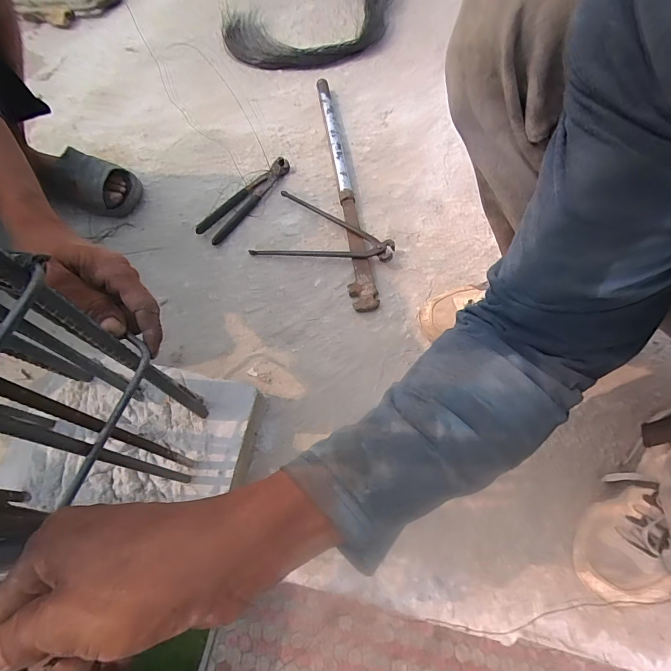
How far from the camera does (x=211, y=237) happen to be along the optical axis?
0.70 meters

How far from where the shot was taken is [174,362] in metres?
0.59

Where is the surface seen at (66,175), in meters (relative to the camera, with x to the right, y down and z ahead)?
(-0.501, -0.298, 0.722)

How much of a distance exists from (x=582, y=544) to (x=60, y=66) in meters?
1.50

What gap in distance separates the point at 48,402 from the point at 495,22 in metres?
0.35

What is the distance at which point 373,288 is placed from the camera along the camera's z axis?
620 mm

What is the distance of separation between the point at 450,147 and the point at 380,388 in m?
0.53

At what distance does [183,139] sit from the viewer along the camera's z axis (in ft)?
2.75

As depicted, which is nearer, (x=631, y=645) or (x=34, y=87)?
(x=631, y=645)

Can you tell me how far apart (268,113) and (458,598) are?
0.93 metres

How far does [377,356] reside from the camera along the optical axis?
0.58m

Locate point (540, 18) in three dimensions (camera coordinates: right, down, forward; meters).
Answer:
(0.101, -0.157, 0.191)

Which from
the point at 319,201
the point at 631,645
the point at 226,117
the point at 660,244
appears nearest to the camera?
the point at 660,244

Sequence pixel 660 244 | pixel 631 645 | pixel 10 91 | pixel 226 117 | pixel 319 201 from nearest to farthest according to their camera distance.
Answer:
pixel 660 244, pixel 631 645, pixel 10 91, pixel 319 201, pixel 226 117

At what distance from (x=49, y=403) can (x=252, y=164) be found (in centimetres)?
67.5

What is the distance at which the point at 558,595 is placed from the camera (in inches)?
17.13

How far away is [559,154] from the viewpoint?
202 mm

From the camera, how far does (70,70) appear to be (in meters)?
1.02

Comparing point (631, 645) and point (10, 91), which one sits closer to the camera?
point (631, 645)

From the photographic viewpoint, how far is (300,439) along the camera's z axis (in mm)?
531

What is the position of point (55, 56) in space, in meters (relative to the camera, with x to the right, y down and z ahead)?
(-0.761, -0.759, 1.051)

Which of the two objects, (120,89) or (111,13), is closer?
(120,89)

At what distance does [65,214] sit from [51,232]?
462 mm
